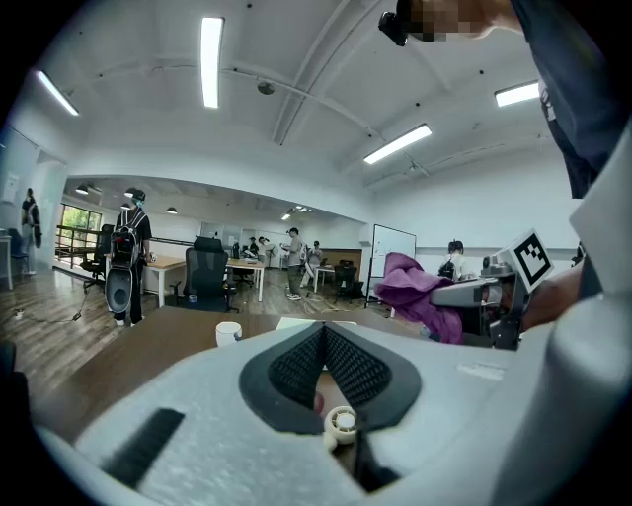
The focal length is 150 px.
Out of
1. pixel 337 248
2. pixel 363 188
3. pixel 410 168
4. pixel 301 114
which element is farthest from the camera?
pixel 337 248

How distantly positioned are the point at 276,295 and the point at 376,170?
12.892ft

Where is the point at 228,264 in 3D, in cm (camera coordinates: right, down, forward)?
(-184.5, 28.8, 268.4)

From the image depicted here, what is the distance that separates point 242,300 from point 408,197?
434.4 cm

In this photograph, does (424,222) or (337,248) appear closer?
(424,222)

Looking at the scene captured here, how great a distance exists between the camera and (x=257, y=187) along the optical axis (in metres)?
2.75

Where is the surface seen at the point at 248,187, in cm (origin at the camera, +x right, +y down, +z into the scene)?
(-145.1, -124.7, 266.8)

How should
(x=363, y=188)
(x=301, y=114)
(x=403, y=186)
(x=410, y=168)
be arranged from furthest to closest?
(x=363, y=188) → (x=403, y=186) → (x=410, y=168) → (x=301, y=114)

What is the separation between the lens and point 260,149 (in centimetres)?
270.5

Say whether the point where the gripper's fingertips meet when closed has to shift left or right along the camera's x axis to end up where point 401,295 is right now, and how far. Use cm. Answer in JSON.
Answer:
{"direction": "right", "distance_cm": 10.1}

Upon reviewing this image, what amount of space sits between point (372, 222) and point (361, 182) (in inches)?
47.17

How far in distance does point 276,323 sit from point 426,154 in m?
3.59

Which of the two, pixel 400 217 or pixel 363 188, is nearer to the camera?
pixel 400 217

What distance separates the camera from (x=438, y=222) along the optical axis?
2524mm

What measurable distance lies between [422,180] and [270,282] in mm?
5107

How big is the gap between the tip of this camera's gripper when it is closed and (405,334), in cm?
73.7

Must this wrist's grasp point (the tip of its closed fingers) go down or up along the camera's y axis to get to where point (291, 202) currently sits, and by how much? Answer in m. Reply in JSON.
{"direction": "up", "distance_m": 1.088}

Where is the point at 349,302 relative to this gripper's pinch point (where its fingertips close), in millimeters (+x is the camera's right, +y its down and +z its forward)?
(662, 1232, 3359)

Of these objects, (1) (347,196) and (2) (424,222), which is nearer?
(2) (424,222)

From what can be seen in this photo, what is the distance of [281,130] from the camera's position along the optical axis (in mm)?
2535

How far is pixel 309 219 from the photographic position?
19.188 feet

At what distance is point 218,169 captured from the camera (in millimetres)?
2369

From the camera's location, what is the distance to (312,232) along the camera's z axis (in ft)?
19.52

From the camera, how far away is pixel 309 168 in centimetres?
325.1

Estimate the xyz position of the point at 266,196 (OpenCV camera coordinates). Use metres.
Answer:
(-1.133, -1.105, 2.862)

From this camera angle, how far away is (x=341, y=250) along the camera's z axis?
16.407 ft

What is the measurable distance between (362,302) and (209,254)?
338.4 cm
